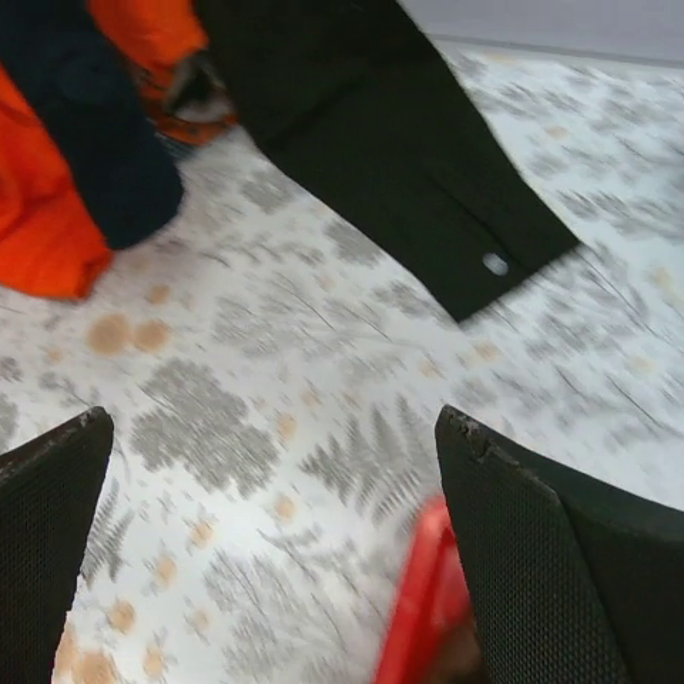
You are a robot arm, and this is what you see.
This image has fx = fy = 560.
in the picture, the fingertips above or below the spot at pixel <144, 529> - above
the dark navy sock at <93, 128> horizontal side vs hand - left
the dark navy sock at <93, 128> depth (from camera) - 0.321 m
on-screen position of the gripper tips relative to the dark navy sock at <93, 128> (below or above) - below
